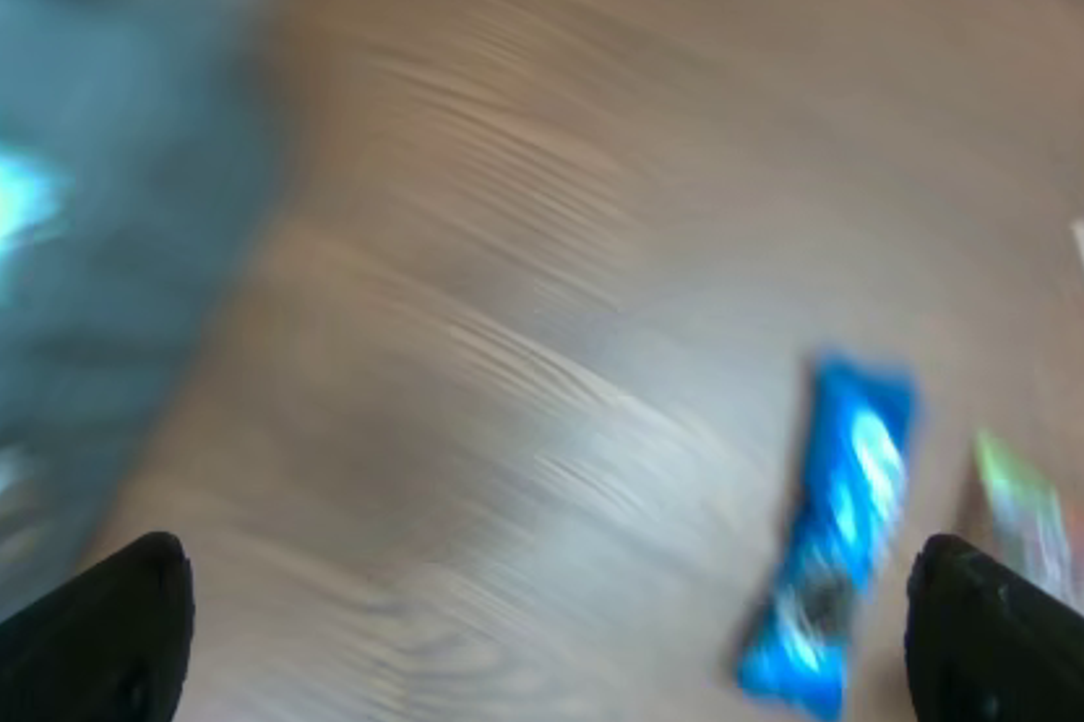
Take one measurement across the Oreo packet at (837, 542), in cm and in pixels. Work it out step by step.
Physical size ≈ 5.0 cm
Edge pixels: (793, 530), (881, 554)
Size in the image = √((881 - 793)² + (554 - 530)²) = 91 px
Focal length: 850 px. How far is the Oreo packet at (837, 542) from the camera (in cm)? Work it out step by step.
Distance from the camera = focal length · physical size / size in the image = 850 · 5.0 / 91 = 46.7 cm
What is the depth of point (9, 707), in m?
0.064
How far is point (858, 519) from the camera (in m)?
0.470
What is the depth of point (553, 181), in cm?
49.6
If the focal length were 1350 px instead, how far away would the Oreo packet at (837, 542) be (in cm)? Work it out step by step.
Distance from the camera = focal length · physical size / size in the image = 1350 · 5.0 / 91 = 74.2 cm
